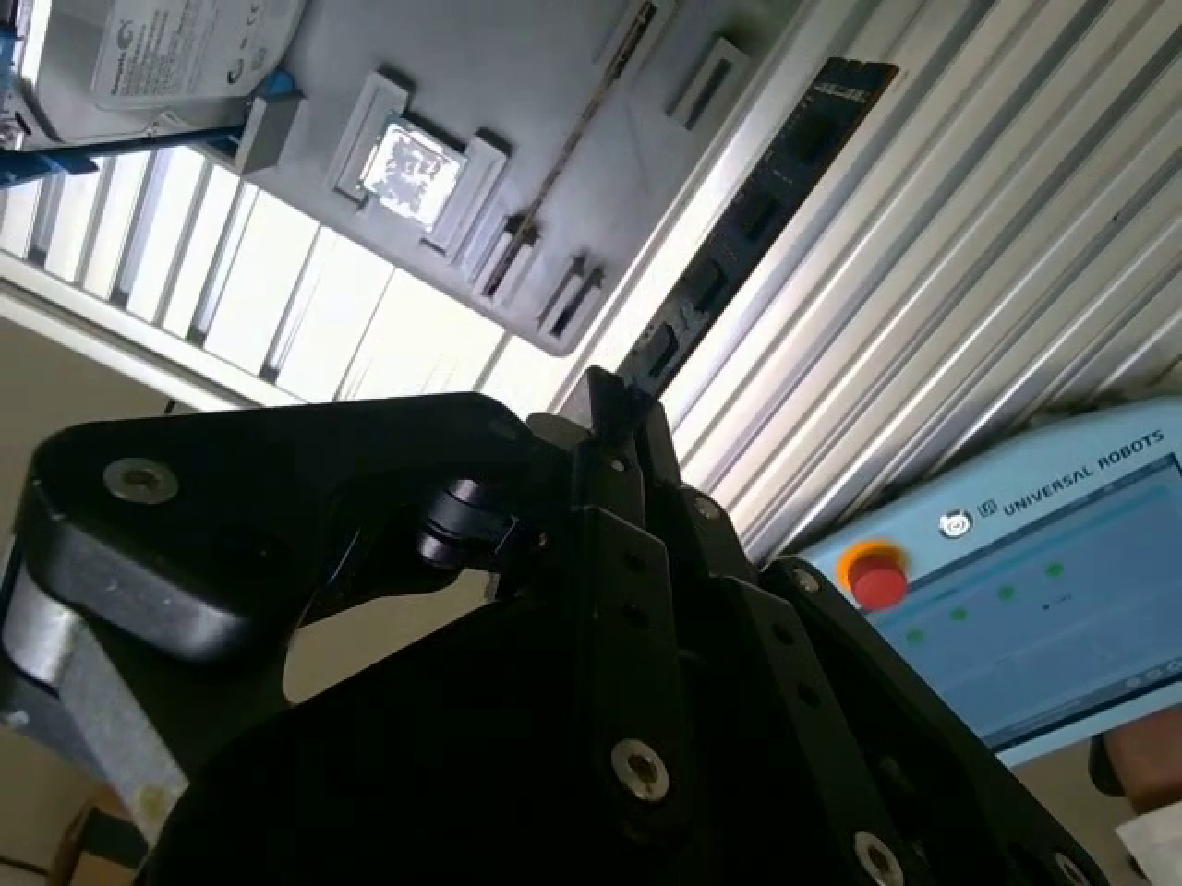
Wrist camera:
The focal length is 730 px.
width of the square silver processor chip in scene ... 3.6 cm
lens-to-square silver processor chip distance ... 31.4 cm
